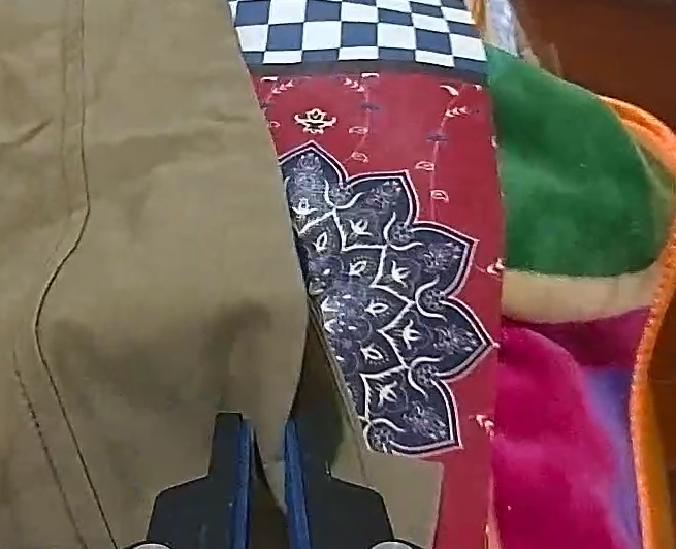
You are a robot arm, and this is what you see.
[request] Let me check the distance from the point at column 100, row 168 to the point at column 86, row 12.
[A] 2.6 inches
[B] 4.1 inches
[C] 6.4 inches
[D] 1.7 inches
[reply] [B]
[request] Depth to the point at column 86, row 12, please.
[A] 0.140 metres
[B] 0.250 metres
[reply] [B]
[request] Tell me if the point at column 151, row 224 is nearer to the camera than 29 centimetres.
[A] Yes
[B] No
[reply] [A]
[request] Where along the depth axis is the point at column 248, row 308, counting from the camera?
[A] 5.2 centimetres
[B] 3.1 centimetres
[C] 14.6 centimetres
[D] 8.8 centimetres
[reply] [C]
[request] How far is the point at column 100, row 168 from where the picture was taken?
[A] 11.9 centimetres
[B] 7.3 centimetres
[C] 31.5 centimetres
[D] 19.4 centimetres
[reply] [D]
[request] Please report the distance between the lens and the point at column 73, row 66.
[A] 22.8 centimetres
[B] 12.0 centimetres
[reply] [A]
